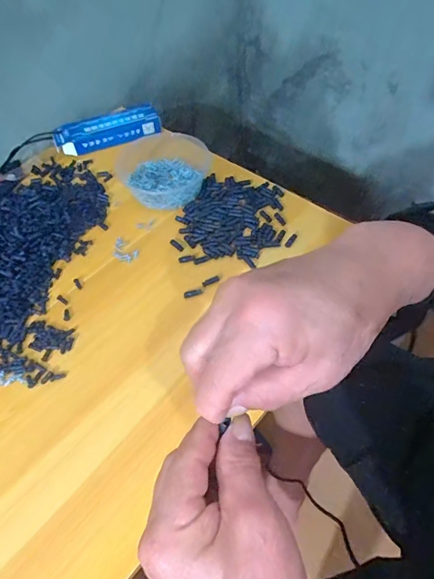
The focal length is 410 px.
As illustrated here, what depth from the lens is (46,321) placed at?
0.516m

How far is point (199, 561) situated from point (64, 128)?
0.689 m

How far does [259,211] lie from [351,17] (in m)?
0.413

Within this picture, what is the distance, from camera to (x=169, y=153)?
660 mm

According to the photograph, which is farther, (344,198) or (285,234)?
(344,198)

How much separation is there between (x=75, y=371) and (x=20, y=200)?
0.311m

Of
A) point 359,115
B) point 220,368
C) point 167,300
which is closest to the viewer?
point 220,368

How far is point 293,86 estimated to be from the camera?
0.938m

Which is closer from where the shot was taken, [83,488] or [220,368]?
[220,368]

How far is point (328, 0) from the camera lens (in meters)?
0.717

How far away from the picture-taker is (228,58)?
0.938m

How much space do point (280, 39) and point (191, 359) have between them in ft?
2.882

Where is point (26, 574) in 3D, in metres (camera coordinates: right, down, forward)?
(-0.169, 0.252, 0.362)

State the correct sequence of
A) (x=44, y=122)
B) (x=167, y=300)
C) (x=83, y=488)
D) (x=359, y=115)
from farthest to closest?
(x=359, y=115), (x=44, y=122), (x=167, y=300), (x=83, y=488)

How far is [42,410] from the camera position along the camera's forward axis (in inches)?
17.82

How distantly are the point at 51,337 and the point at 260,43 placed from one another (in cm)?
78.7

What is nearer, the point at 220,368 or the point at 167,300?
the point at 220,368

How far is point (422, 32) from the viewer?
2.127 feet

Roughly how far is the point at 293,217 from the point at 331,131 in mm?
463

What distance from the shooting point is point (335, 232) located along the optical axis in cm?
56.7

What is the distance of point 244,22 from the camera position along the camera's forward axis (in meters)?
0.879

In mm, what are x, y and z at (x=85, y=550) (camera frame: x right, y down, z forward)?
(-122, 243, 379)

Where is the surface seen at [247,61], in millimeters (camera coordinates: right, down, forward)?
(70, -528, 945)
